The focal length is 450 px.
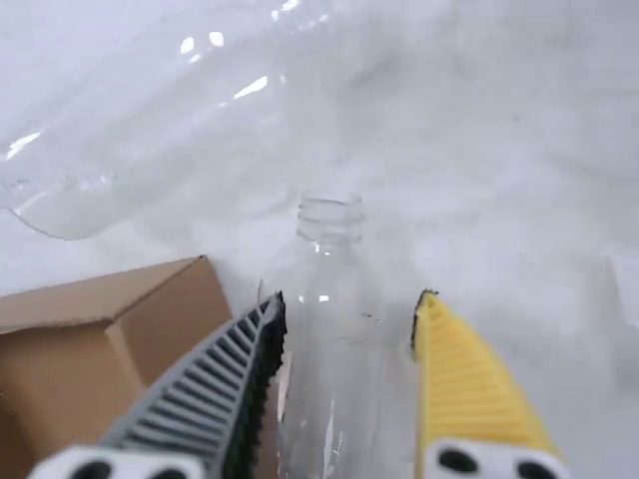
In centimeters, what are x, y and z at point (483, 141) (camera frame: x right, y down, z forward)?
(4.9, -3.0, 13.6)

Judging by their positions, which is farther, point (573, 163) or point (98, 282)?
point (98, 282)

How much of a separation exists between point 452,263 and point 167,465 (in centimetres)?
10.8

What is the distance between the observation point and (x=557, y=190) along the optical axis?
5.35 inches

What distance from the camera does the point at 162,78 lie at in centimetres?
15.5

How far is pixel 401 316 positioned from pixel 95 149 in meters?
0.129

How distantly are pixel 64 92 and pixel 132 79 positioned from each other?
0.097ft

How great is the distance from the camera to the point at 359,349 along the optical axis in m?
0.168

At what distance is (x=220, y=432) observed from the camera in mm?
83

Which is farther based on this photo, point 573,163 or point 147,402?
point 573,163

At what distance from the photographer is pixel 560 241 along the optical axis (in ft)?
0.460

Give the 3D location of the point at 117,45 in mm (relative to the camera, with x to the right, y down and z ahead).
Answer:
(-70, -67, 155)

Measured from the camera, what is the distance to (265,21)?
0.140 meters

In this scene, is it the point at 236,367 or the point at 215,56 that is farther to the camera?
the point at 215,56

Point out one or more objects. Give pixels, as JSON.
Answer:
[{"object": "uncapped clear bottle", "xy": [331, 235]}]

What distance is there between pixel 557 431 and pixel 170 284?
0.145 m

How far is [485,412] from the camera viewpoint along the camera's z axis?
0.088m

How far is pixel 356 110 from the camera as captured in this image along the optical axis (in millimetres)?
142
